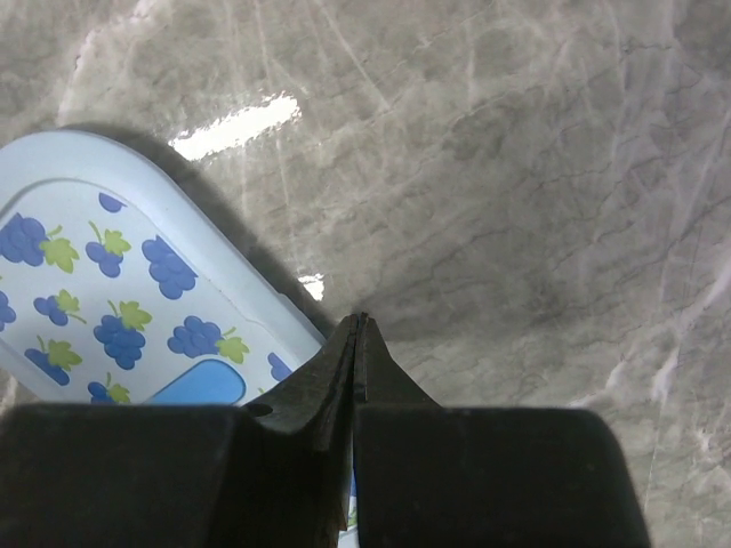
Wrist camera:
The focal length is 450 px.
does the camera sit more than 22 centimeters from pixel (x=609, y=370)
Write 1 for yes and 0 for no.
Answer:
0
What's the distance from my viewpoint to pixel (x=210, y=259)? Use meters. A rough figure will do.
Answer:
0.13 meters
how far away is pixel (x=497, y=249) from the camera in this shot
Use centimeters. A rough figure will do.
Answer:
14 centimeters
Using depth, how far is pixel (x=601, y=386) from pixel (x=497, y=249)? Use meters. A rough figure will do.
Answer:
0.06 meters
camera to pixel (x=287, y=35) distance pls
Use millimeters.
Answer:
117 millimeters
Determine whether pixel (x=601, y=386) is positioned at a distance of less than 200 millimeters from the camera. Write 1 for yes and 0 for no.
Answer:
1
